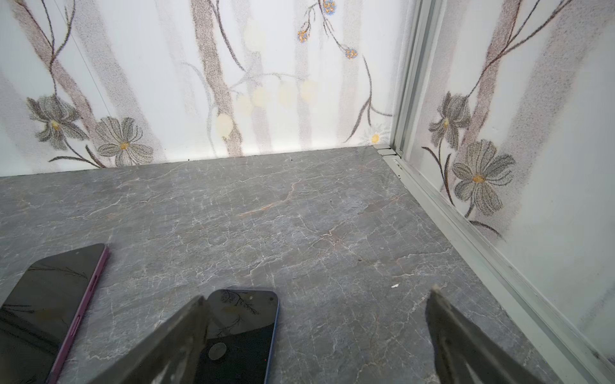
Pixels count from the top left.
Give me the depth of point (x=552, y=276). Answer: 9.8 in
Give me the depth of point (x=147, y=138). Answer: 17.7 in
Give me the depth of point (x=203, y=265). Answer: 9.8 in
